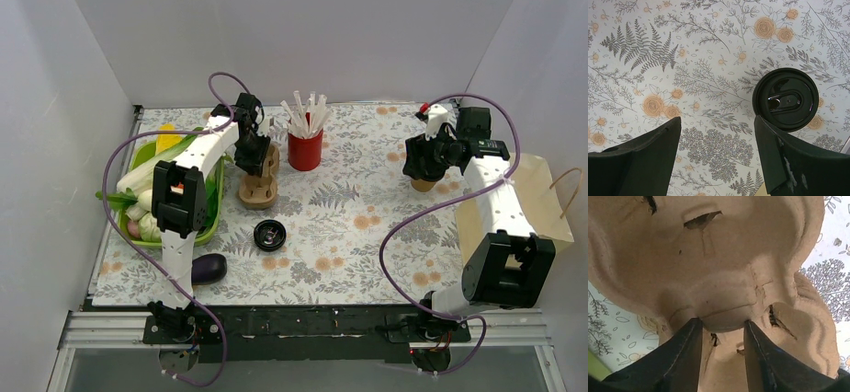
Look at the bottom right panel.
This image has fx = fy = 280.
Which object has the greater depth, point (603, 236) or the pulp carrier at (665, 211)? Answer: The pulp carrier at (665, 211) is deeper.
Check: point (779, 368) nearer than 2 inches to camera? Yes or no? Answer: No.
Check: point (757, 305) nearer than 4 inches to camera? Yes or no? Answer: No.
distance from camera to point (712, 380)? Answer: That's 7.6 inches.
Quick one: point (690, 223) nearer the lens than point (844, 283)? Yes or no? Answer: Yes.
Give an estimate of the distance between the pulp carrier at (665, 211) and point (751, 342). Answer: Close to 3.3 inches.
